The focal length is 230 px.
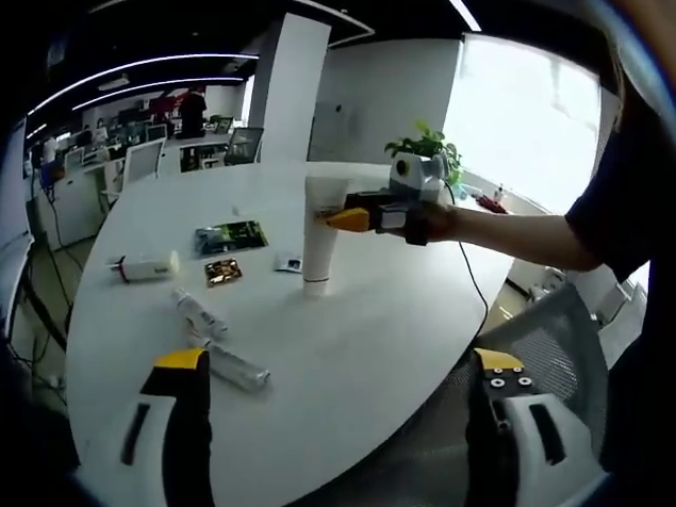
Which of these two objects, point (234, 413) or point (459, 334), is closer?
point (234, 413)

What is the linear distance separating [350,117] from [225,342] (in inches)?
137.22

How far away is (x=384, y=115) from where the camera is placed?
256.0cm

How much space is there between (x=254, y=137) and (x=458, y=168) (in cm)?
185.3

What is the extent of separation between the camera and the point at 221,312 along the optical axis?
288 millimetres

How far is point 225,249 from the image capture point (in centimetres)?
41.0

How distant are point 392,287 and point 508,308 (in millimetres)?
2013

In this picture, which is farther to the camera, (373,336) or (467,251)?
(467,251)

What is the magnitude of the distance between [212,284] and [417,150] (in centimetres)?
100.9

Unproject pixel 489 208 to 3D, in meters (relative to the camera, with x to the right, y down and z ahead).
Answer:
(0.984, -0.295, 1.204)

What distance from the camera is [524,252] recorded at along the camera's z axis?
0.277 metres

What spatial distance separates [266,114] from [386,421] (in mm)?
3028

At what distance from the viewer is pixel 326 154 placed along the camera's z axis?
348.7 cm

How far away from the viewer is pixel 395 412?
206mm

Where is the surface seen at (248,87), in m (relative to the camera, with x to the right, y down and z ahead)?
(-2.416, -4.418, 4.450)

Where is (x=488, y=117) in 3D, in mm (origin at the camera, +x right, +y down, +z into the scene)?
(1595, -1450, 1666)

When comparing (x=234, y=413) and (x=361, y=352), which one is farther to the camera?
(x=361, y=352)

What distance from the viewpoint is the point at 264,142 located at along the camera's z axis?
2.545 meters

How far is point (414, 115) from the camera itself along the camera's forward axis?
2266 millimetres

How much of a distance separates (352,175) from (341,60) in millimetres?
3227

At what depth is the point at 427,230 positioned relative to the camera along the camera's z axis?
0.318 metres

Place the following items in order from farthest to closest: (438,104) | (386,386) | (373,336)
1. (438,104)
2. (373,336)
3. (386,386)

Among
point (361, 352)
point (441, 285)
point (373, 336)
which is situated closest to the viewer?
point (361, 352)
